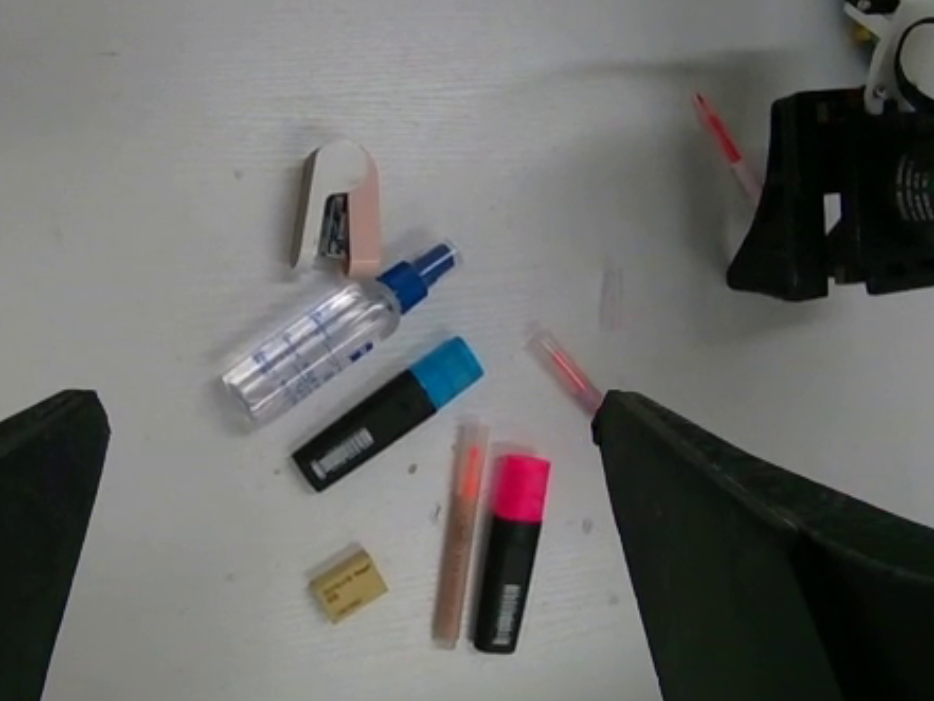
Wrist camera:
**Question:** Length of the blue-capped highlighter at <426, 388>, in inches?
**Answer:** Around 4.1 in long.

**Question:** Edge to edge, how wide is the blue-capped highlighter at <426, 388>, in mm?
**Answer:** It's about 26 mm across.

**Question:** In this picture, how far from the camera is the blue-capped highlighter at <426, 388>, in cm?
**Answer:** I'd say 41.7 cm.

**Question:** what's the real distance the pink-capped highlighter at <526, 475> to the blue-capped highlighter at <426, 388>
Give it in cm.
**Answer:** Around 7.3 cm.

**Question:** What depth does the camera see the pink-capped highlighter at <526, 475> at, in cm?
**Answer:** Around 43.5 cm.

